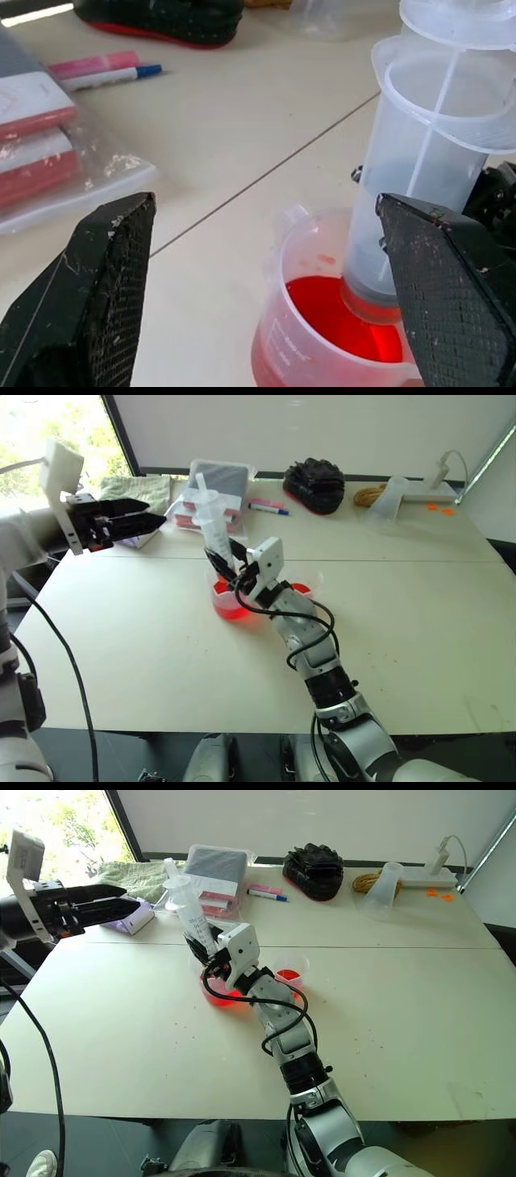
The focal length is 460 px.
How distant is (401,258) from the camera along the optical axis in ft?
0.312

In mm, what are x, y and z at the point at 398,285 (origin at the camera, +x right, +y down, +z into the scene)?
(28, 19, 96)

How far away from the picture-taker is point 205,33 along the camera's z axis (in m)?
0.554

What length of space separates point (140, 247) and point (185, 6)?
19.85 inches

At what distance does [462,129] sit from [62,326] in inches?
5.22

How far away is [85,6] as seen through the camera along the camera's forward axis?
1.811 ft

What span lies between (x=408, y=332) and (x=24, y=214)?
0.325 metres

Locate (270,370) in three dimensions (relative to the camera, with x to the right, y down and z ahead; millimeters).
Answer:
(6, 103, 272)

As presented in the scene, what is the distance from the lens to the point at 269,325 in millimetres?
261

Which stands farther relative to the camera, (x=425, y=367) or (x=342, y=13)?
(x=342, y=13)

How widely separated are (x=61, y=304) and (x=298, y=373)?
211 mm

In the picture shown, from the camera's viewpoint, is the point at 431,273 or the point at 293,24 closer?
the point at 431,273

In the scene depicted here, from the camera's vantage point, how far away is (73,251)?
70 millimetres

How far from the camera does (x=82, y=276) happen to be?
0.065 meters

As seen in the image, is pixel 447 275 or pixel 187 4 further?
pixel 187 4

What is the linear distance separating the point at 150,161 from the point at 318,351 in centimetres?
24.8

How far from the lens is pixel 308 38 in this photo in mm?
637

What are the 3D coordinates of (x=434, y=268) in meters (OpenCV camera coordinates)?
(0.030, 0.013, 0.081)

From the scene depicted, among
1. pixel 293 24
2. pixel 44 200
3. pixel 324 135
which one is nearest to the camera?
pixel 44 200

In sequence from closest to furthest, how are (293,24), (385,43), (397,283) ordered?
(397,283)
(385,43)
(293,24)

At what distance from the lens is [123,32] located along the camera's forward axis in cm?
56.1

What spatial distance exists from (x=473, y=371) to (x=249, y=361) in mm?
250

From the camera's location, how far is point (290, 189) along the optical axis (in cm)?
42.5
